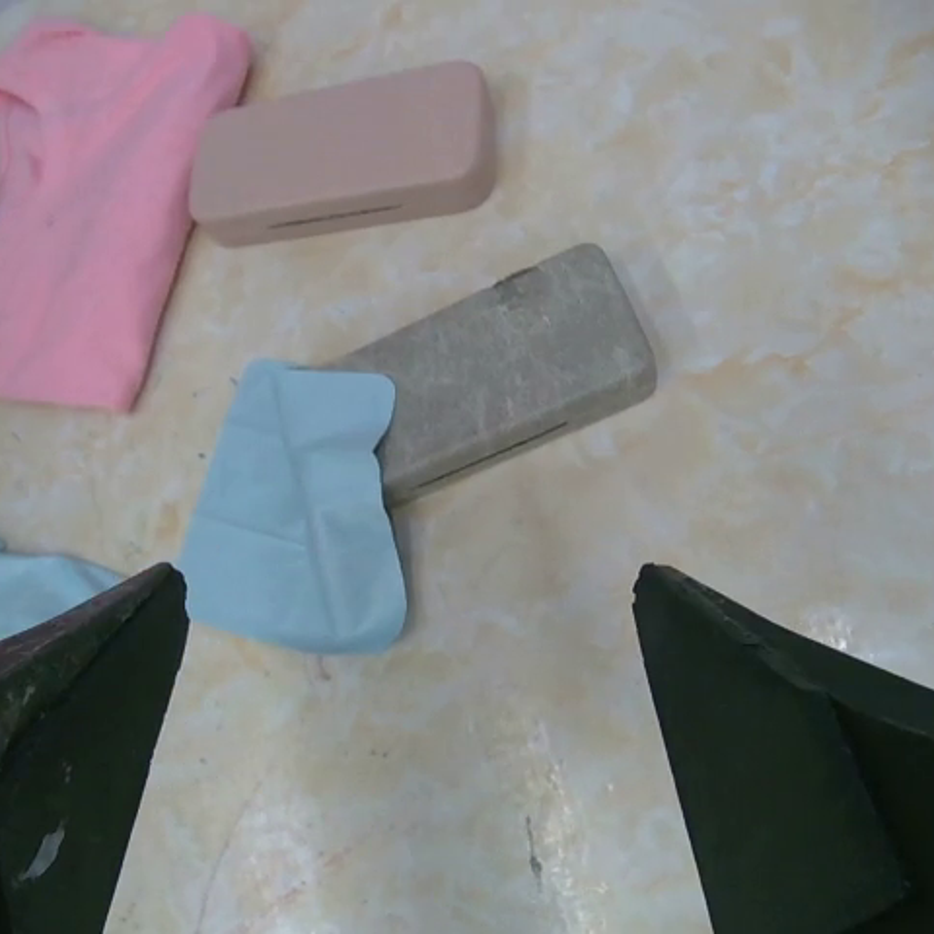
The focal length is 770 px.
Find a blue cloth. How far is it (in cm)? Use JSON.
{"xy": [288, 563], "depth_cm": 36.5}
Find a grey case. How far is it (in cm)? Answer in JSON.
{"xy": [539, 355], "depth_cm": 31.4}
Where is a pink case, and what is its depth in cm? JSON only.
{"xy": [392, 146], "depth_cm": 37.1}
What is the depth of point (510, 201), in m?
0.376
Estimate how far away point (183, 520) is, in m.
0.391
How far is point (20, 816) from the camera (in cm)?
8.8
